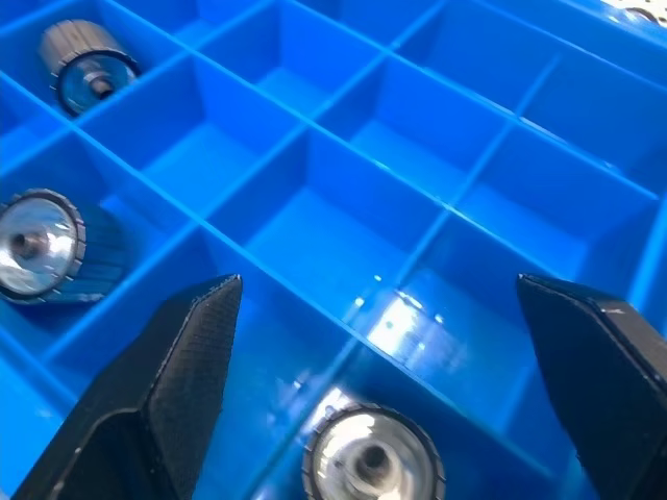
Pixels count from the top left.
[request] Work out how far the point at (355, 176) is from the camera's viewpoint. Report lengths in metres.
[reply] Approximately 0.144 metres.
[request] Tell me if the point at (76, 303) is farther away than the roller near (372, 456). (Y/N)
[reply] Y.
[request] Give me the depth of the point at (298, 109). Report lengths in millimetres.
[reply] Approximately 190 millimetres.
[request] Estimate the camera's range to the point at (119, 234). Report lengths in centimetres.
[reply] Approximately 14.0 centimetres.
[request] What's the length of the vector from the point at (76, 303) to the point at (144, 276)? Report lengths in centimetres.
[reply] Approximately 3.7 centimetres.
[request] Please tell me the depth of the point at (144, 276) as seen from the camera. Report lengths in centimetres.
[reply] Approximately 11.0 centimetres.
